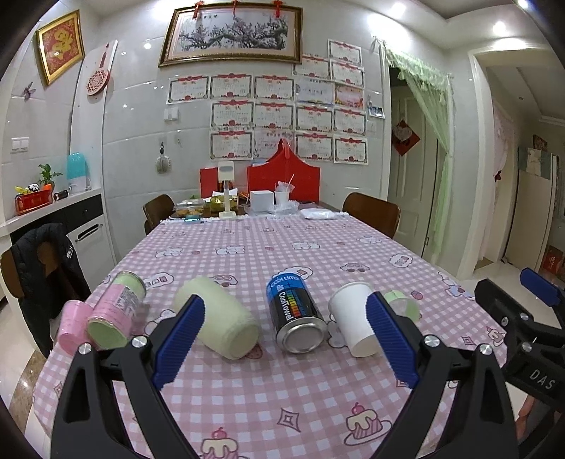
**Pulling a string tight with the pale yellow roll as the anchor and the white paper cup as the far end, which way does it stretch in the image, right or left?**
Right

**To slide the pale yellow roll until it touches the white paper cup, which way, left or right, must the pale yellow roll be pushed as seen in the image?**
Right

